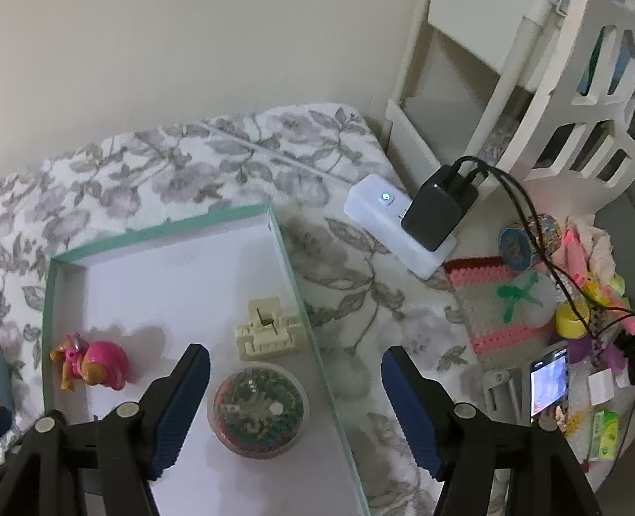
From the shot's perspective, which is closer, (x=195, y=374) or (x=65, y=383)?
(x=195, y=374)

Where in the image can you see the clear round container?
(259, 415)

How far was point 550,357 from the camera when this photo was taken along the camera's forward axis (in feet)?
0.62

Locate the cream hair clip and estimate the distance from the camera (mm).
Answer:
[268,328], 199 mm

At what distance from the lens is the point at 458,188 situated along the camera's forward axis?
0.22 metres

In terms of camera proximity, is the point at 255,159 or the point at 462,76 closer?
the point at 255,159

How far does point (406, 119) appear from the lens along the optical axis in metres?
0.42

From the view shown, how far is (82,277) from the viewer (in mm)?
236

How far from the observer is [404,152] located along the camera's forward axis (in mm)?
450

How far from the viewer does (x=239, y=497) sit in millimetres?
169

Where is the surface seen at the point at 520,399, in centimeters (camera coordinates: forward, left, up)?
(21.6, -18.9, -12.6)

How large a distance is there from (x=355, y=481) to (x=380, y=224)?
224 mm

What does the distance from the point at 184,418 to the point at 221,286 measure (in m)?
0.18

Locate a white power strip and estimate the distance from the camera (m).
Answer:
(397, 226), 0.280 m

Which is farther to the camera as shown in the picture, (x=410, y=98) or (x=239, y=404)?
(x=410, y=98)

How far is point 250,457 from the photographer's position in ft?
0.54

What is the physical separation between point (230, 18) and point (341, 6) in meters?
0.14

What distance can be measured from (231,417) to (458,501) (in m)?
0.17

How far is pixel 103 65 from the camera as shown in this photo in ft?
0.89

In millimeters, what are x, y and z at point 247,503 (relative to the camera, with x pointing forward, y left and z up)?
(167, 47, -178)
